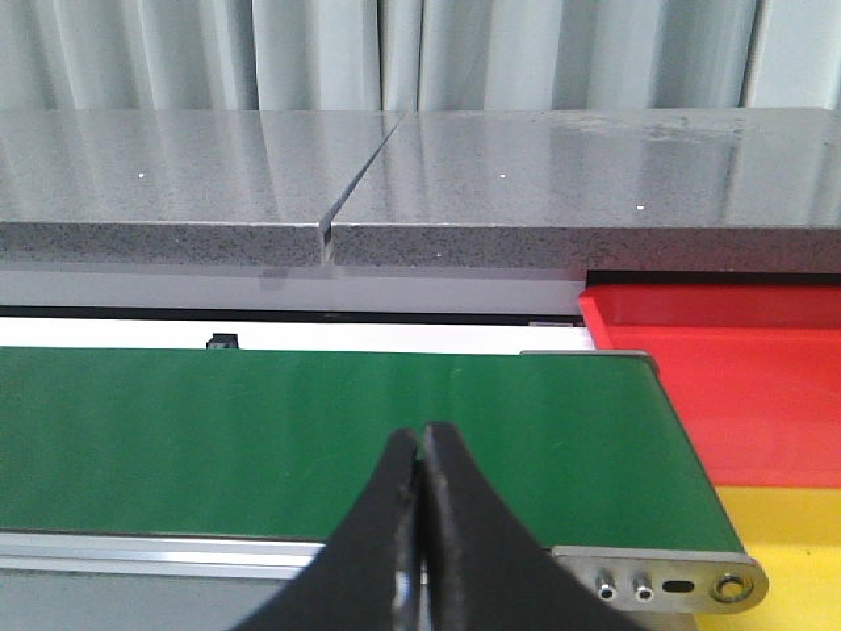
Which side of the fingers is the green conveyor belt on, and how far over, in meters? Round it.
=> 0.08 metres left.
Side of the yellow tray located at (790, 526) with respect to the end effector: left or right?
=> Right for the yellow tray.
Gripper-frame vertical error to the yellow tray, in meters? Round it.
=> I'd say 0.16 metres down.
